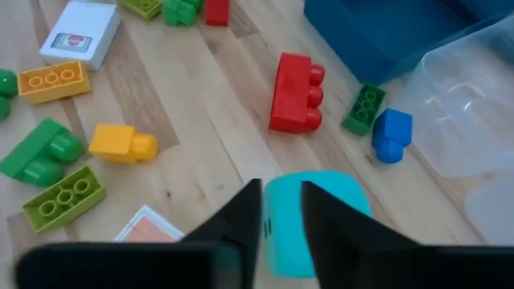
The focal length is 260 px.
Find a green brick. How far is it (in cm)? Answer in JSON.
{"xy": [67, 200], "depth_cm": 24.8}
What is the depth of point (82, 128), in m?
0.296
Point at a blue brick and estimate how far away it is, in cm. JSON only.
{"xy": [391, 139], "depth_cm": 29.4}
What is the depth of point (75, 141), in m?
0.268
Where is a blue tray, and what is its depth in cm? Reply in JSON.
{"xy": [381, 33], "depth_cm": 40.6}
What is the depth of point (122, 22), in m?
0.365
